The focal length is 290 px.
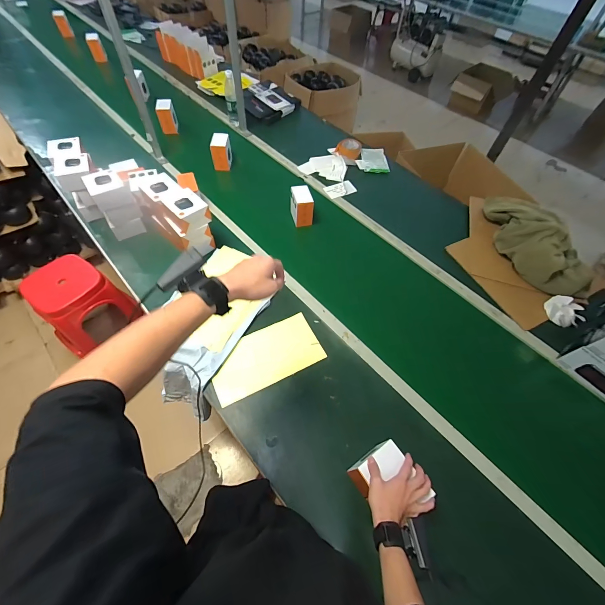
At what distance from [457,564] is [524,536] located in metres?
0.17

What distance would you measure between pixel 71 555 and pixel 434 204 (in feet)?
4.20

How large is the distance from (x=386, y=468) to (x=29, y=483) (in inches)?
22.27

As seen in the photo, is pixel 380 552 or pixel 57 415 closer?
pixel 57 415

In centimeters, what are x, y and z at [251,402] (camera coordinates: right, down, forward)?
(-13.2, 25.5, 75.0)

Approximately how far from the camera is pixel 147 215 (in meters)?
0.99

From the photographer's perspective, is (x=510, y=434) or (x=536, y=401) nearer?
(x=536, y=401)

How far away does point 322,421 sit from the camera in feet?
2.47

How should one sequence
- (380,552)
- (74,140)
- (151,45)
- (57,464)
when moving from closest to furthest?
(57,464) < (380,552) < (74,140) < (151,45)

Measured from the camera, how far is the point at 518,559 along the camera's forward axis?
2.007ft

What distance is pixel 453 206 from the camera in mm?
1159

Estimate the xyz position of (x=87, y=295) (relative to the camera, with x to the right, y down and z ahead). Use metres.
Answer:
(-0.907, -0.028, 1.240)

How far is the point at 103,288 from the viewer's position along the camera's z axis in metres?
1.28

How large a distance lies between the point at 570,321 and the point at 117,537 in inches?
47.02

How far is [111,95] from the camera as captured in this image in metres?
1.81

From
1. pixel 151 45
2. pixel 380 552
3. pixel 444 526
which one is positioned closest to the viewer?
pixel 380 552

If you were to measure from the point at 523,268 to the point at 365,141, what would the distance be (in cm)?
140.9

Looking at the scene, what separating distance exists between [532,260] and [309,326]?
76.8 cm

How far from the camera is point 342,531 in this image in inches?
24.91

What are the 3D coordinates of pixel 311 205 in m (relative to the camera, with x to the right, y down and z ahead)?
(0.031, -0.349, 1.059)

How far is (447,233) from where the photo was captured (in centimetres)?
112.3

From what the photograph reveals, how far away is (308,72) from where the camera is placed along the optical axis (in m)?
2.33

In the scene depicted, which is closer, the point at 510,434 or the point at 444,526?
the point at 444,526
